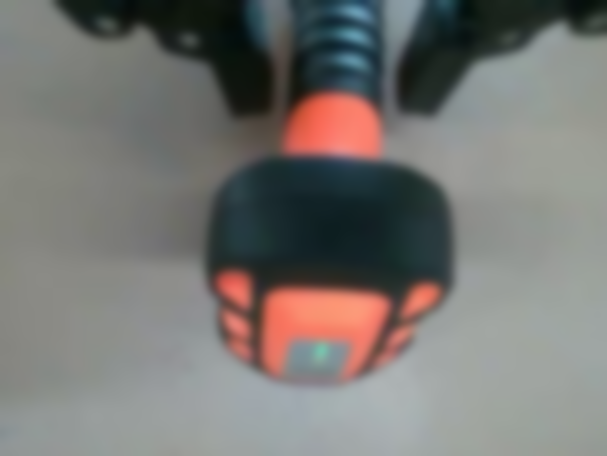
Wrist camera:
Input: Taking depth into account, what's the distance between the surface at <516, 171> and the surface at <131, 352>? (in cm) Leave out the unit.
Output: 19.1
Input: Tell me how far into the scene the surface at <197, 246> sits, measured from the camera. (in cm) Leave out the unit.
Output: 18.4
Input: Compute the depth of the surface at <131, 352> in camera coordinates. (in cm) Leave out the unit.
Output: 17.6
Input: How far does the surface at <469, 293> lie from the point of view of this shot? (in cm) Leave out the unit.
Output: 18.3
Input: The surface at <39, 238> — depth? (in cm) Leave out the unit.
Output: 18.3
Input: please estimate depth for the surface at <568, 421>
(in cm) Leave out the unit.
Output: 17.5
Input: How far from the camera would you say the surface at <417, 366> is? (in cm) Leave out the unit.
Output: 17.7
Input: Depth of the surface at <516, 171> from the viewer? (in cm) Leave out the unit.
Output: 19.2
